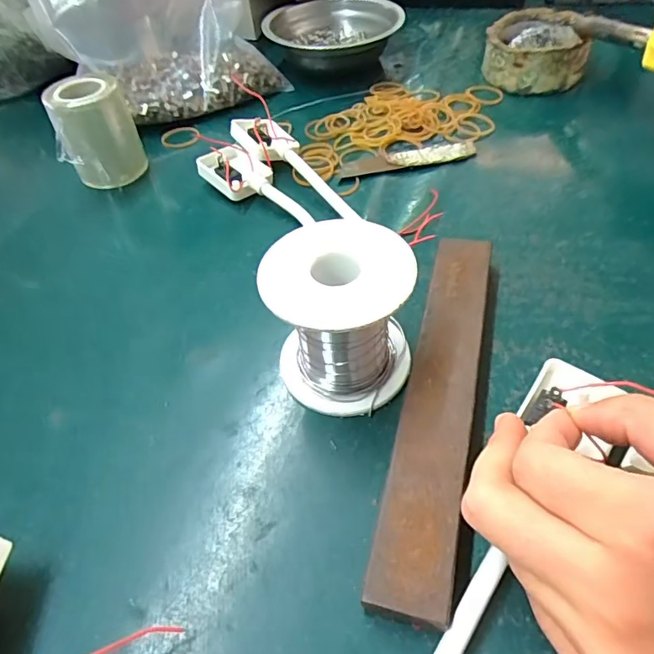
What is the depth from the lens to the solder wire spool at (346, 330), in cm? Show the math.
Opposite edges: (336, 219), (336, 416)
Physical size across the line of sight ≈ 9.0 cm
Size in pixels = 416 - 219 = 197 px
Focal length ≈ 500 px
Distance = focal length × physical size / size in pixels = 500 × 9.0 / 197 = 22.8 cm
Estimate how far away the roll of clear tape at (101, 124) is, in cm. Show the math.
Opposite edges: (72, 76), (114, 189)
Physical size across the line of sight ≈ 8.8 cm
Size in pixels = √((114 - 72)² + (189 - 76)²) = 121 px
Distance = focal length × physical size / size in pixels = 500 × 8.8 / 121 = 36.4 cm
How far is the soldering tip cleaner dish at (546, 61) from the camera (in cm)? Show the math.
Opposite edges: (484, 51), (590, 51)
Physical size across the line of sight ≈ 8.9 cm
Size in pixels = 590 - 484 = 106 px
Distance = focal length × physical size / size in pixels = 500 × 8.9 / 106 = 42.0 cm
